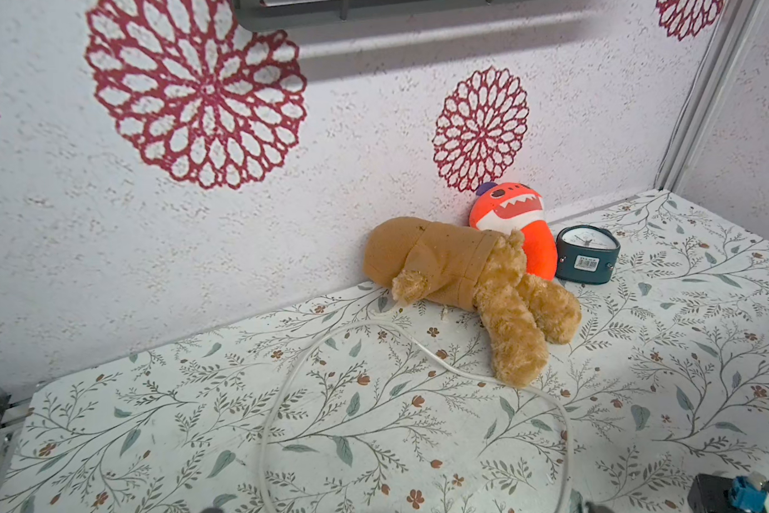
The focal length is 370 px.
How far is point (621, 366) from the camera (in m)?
0.460
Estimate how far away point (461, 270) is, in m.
0.463
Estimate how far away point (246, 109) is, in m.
0.425
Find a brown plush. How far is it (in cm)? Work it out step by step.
Location: (450, 265)
Edges: (394, 218), (559, 342)
Apparent size = √((559 - 394)² + (342 - 218)²) = 206 px
Actual size ≈ 27.3 cm
Depth = focal length · actual size / apparent size = 370 · 27.3 / 206 = 49.0 cm
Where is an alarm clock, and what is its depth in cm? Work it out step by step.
Location: (587, 246)
Edges: (580, 282), (591, 225)
Apparent size = √((591 - 580)² + (282 - 225)²) = 58 px
Actual size ≈ 8.5 cm
Depth = focal length · actual size / apparent size = 370 · 8.5 / 58 = 54.2 cm
